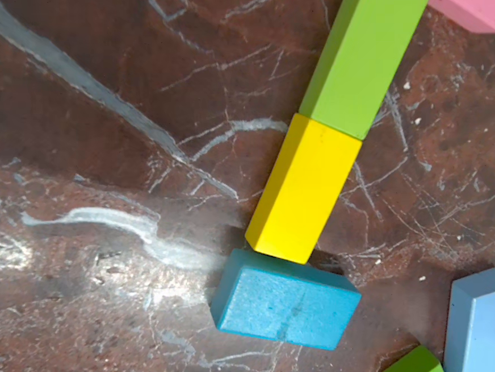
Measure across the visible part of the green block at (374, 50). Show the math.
Actual span ≈ 2.6 cm
Opposite edges: (331, 31), (399, 61)
Span in the image = sqrt((399 - 331)^2 + (61 - 31)^2) = 74 px
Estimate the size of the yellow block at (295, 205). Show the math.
Actual span ≈ 5.0 cm
Opposite edges: (273, 256), (329, 127)
Span in the image = sqrt((329 - 273)^2 + (256 - 127)^2) = 141 px
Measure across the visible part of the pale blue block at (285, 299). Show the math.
Actual span ≈ 3.2 cm
Opposite edges: (275, 340), (295, 263)
Span in the image = sqrt((295 - 275)^2 + (340 - 263)^2) = 80 px
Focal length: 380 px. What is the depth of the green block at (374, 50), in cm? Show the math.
Depth = focal length * actual span / span in the image = 380 * 2.6 / 74 = 13.4 cm
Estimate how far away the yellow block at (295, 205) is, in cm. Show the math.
Depth = focal length * actual span / span in the image = 380 * 5.0 / 141 = 13.5 cm
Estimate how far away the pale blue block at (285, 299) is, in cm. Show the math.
Depth = focal length * actual span / span in the image = 380 * 3.2 / 80 = 15.2 cm
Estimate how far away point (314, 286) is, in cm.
15.9
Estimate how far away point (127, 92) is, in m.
0.127
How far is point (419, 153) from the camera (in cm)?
16.6
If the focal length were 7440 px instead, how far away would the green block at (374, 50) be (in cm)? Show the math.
Depth = focal length * actual span / span in the image = 7440 * 2.6 / 74 = 261.4 cm
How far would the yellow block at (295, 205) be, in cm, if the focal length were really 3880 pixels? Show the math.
Depth = focal length * actual span / span in the image = 3880 * 5.0 / 141 = 137.6 cm
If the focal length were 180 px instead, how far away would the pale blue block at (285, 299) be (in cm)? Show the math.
Depth = focal length * actual span / span in the image = 180 * 3.2 / 80 = 7.2 cm
